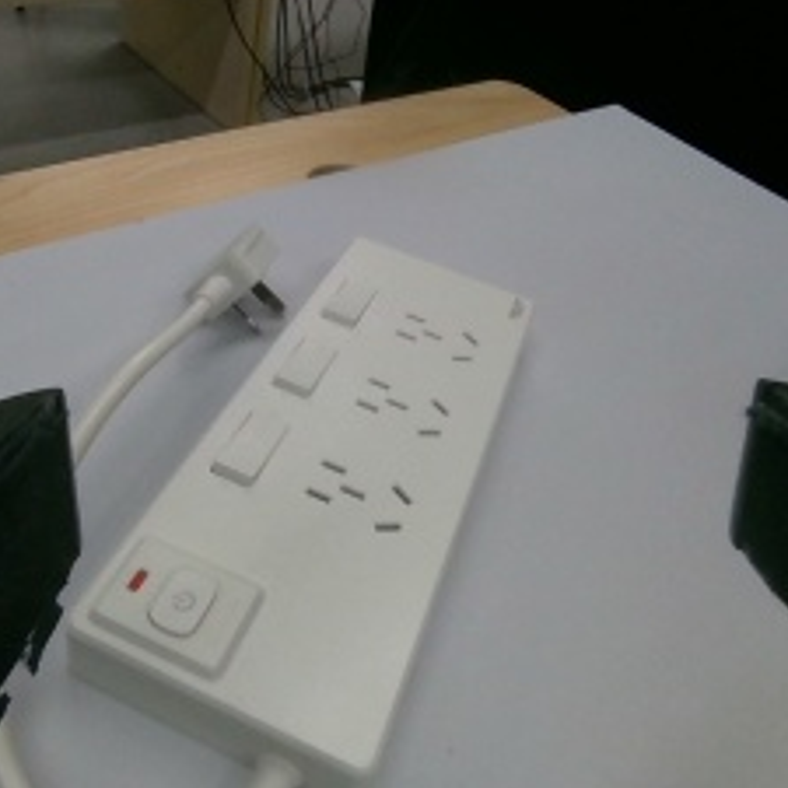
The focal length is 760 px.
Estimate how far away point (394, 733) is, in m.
0.211
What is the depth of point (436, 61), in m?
1.157
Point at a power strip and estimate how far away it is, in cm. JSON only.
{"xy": [246, 621], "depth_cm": 20.0}
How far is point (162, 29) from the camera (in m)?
1.903
